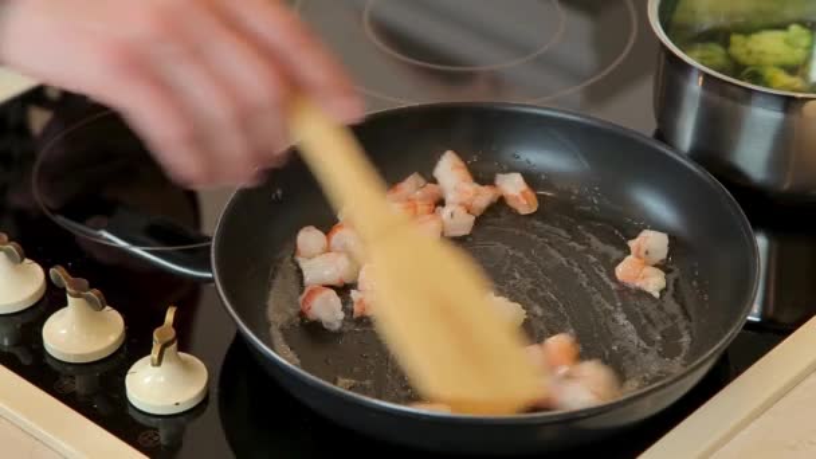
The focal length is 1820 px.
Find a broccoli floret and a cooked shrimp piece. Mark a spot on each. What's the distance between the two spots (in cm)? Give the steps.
Broccoli floret: at (773, 47), depth ~ 106.6 cm
Cooked shrimp piece: at (584, 385), depth ~ 88.6 cm
Offset in the image plane ~ 22.3 cm
Depth offset = 106.6 - 88.6 = 18.0 cm
Straight-line distance = sqrt(offset in the image plane**2 + depth offset**2) = sqrt(22.3**2 + 18.0**2) = 28.7 cm
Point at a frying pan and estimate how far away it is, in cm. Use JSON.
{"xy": [517, 259], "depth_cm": 99.9}
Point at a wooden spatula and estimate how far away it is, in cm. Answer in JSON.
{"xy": [420, 287], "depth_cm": 85.1}
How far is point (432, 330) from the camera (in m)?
0.850
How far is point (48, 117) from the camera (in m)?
1.128
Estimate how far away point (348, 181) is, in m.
0.838
